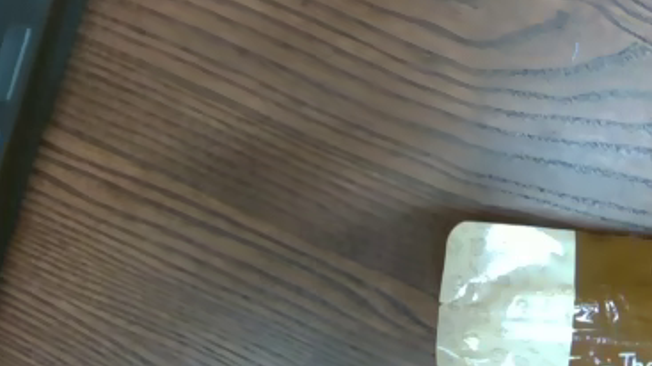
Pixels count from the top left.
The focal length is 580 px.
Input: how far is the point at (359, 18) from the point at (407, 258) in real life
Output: 0.097 m.
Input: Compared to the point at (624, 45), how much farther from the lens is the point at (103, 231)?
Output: 0.042 m.
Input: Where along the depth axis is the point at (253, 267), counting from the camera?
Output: 0.244 m.
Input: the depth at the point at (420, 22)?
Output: 0.225 m.
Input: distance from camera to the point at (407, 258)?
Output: 0.232 m.
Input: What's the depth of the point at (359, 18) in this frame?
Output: 0.229 m.
